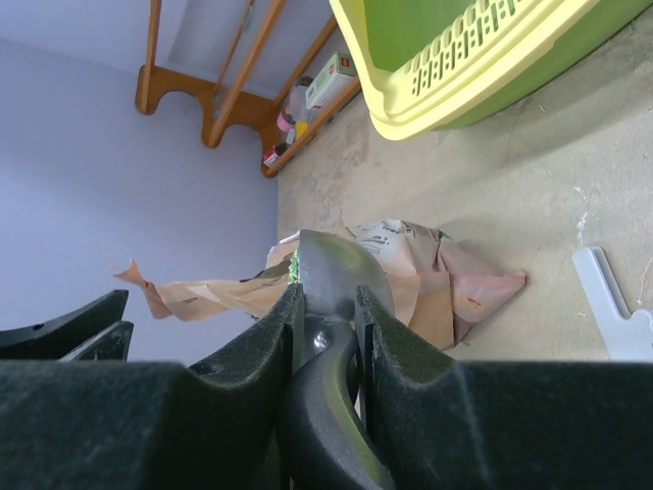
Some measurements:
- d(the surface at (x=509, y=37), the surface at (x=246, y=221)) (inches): 28.6
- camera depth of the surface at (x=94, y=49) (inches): 31.2
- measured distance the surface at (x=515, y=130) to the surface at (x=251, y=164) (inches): 27.2
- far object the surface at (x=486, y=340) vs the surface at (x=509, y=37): surface at (x=486, y=340)
